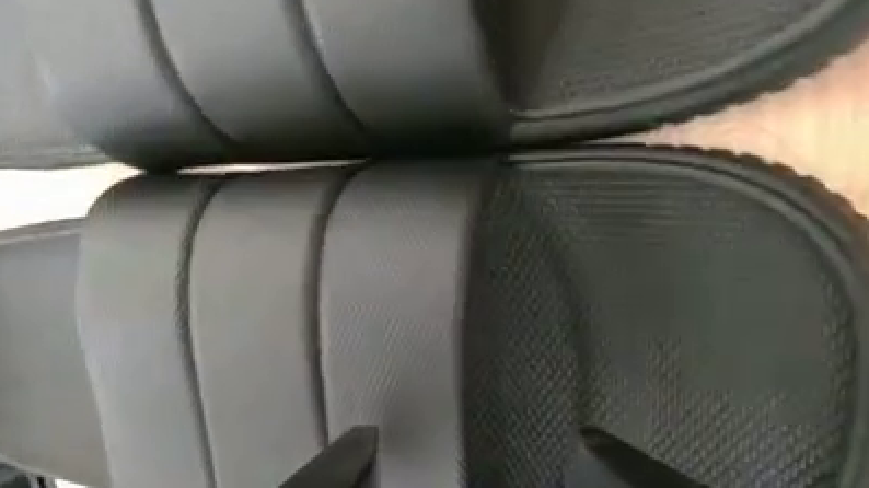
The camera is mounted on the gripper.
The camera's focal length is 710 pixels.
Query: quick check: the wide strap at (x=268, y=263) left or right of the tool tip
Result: Left
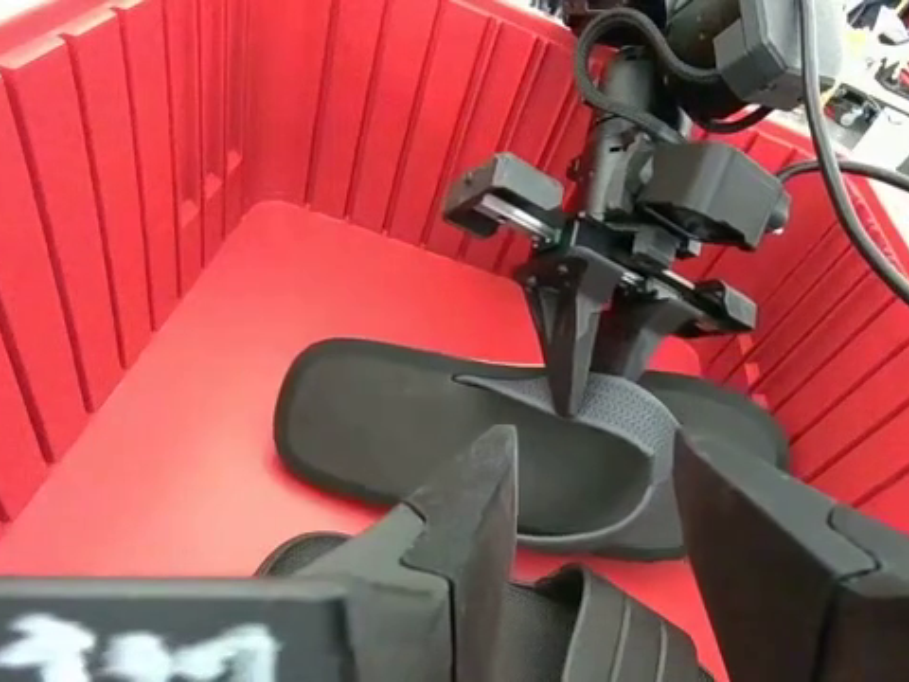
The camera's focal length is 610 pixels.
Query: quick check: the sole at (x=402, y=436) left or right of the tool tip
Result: Left
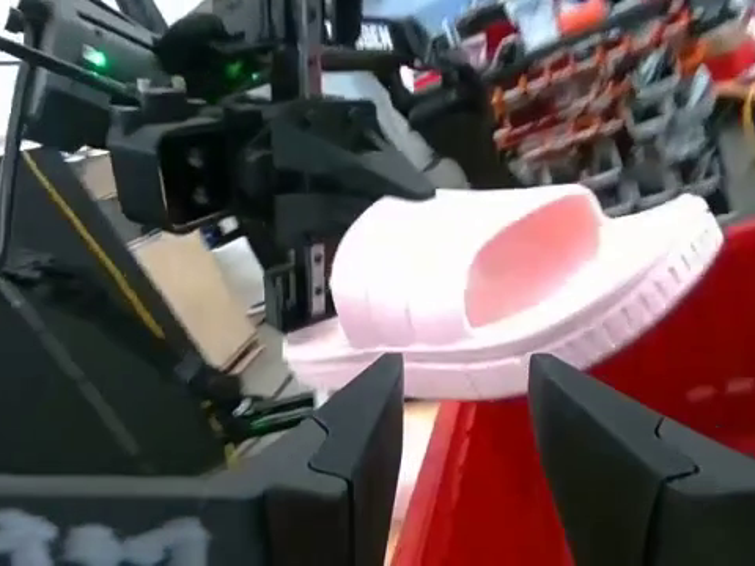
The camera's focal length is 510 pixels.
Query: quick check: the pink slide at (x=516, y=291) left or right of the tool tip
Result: Right
